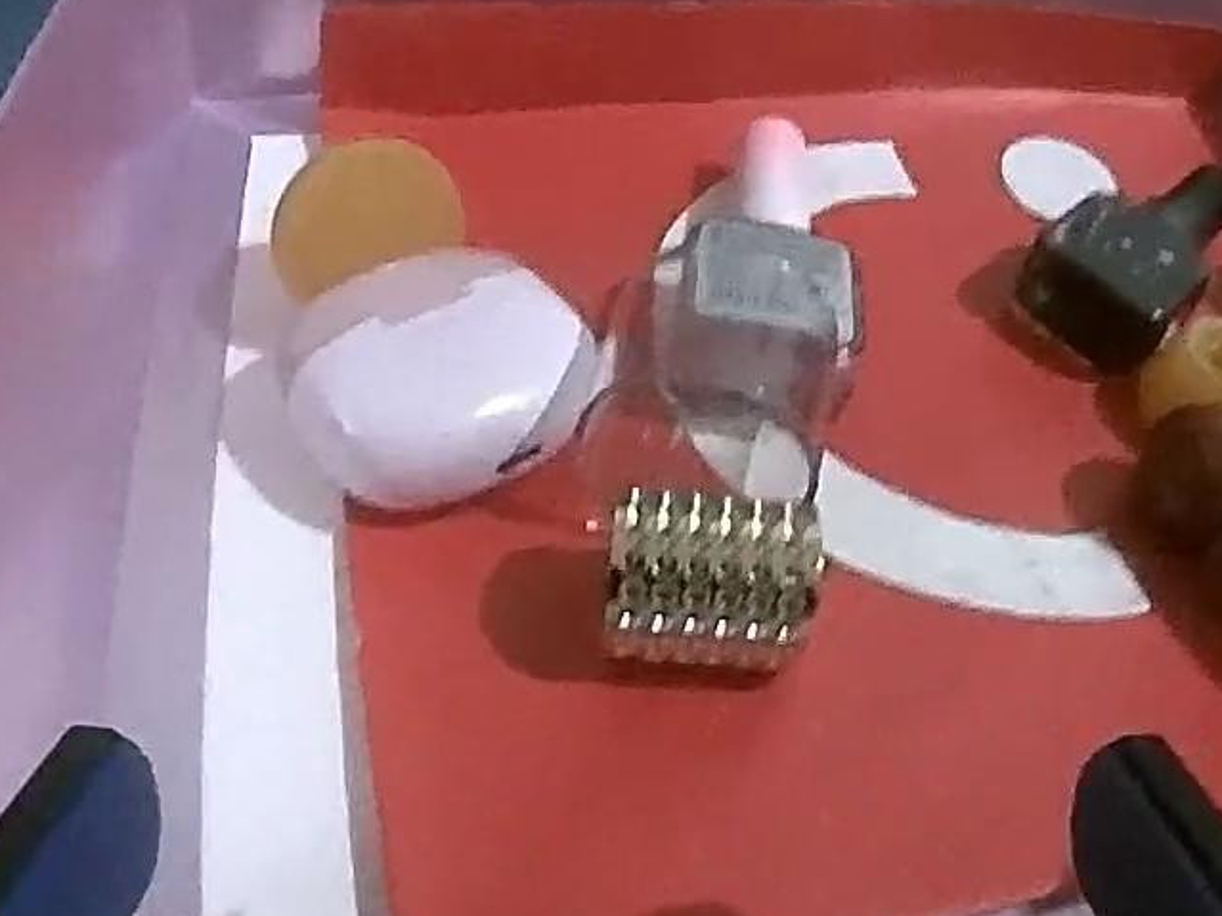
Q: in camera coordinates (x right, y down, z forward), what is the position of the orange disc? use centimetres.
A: [-4.2, -3.4, 20.2]
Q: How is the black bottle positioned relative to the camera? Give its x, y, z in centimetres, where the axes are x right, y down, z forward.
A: [11.1, -3.3, 23.3]
